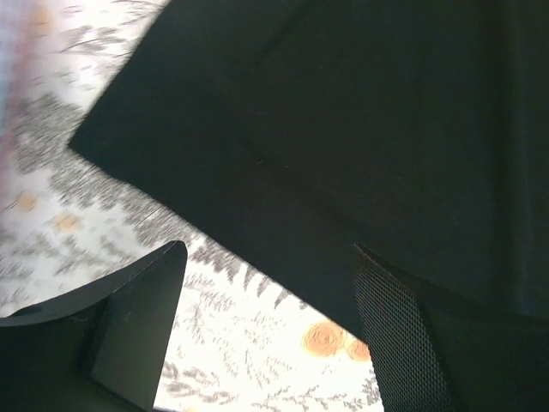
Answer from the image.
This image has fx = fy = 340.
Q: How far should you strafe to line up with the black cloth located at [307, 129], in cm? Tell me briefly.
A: Best guess: 2.8cm right.
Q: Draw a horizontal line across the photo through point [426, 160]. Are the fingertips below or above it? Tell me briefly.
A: In the photo, the fingertips are below point [426, 160].
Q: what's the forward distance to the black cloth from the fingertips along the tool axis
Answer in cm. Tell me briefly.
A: Around 11.2cm to go.
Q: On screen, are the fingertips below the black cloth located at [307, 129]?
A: Yes.
